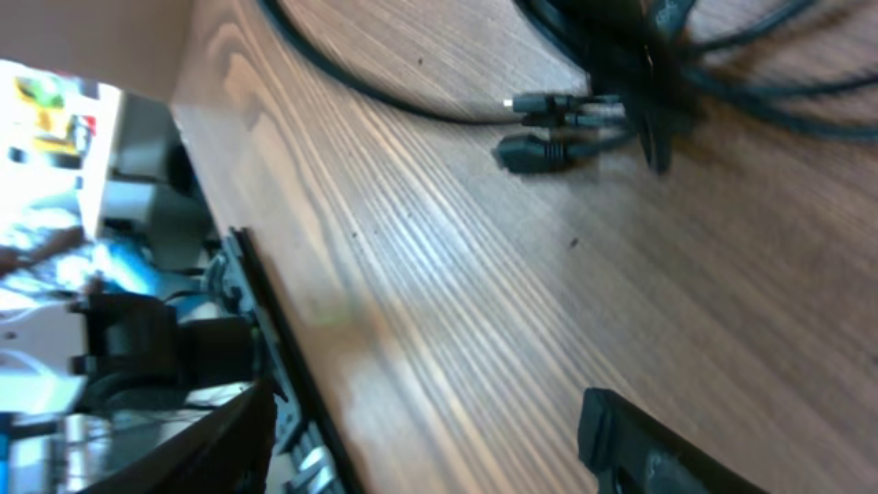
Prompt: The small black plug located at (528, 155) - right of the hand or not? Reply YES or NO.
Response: YES.

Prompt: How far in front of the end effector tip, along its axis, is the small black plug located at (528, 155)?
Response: 6 inches.

